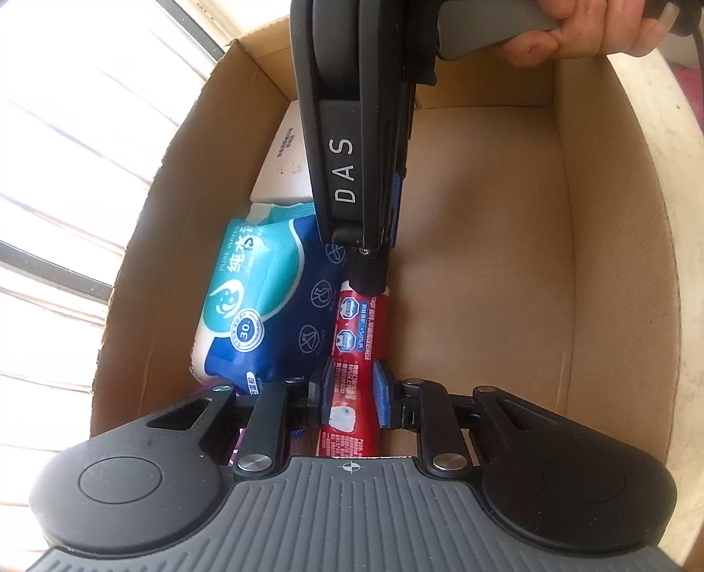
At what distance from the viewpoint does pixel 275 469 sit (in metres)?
0.06

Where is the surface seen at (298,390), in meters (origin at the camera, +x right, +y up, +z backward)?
(-0.019, -0.034, -0.109)

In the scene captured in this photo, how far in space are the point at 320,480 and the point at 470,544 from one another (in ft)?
0.10

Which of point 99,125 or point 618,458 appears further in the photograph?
point 99,125

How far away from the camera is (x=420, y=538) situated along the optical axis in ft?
0.14

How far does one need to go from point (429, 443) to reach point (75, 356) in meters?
0.66

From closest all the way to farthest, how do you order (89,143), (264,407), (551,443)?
(551,443) → (264,407) → (89,143)

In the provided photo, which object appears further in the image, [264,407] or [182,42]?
[182,42]

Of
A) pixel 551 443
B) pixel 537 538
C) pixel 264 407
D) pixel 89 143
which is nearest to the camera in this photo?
pixel 537 538

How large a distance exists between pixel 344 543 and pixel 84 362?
26.10 inches

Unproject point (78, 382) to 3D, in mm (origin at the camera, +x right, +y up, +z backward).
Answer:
(-513, -169, -438)

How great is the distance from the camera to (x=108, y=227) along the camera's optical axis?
0.50 metres

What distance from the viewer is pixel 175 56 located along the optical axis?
499mm

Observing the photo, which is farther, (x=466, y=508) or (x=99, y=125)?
(x=99, y=125)

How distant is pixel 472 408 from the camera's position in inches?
3.64

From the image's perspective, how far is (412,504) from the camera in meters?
0.05

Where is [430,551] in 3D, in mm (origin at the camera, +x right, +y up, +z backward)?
(11, -40, -39)

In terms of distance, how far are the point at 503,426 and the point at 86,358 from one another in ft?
2.22

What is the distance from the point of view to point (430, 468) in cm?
6.1

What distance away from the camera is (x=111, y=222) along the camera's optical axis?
505 mm

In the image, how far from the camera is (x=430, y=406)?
0.293ft

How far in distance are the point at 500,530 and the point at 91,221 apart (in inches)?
26.99
